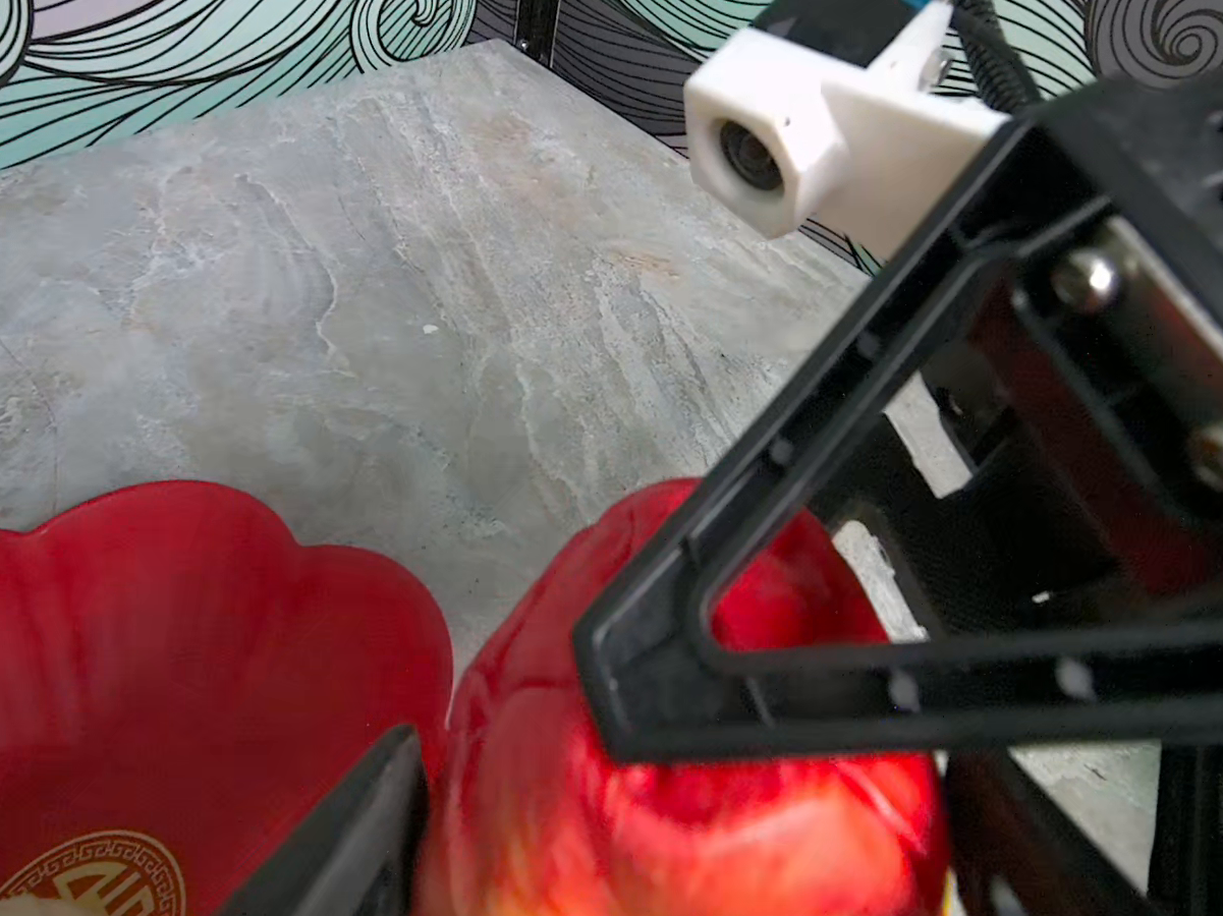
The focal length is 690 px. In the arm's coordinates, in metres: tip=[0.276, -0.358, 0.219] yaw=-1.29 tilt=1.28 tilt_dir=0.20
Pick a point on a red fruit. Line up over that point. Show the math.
Red fruit: pixel (666, 815)
Where the gripper would land: (670, 760)
Gap right in the image: about -0.006 m
Gap up in the image: about -0.012 m
Image right, in the arm's axes = (cos(yaw), sin(yaw)) = (cos(-1.29), sin(-1.29)) = (0.277, -0.961)
Image up, in the arm's axes = (-sin(yaw), cos(yaw)) = (0.961, 0.277)
Move = gap right * image right + gap up * image up = -0.006 * (0.277, -0.961) + (-0.012) * (0.961, 0.277) = (-0.013, 0.002) m
New position = tip + move = (0.276, -0.358) + (-0.013, 0.002) = (0.263, -0.356) m
Length of the move = sqrt((-0.013)^2 + 0.002^2) = 0.013 m
Already lined up (within 0.02 m)? 0.013 < 0.02, so yes
